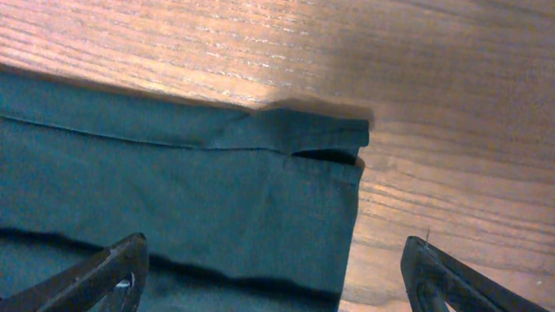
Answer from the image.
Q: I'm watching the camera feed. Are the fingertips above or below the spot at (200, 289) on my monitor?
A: above
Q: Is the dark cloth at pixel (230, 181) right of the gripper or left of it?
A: left
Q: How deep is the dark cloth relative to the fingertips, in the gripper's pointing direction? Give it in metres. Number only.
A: 0.084
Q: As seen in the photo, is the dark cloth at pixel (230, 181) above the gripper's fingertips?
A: yes
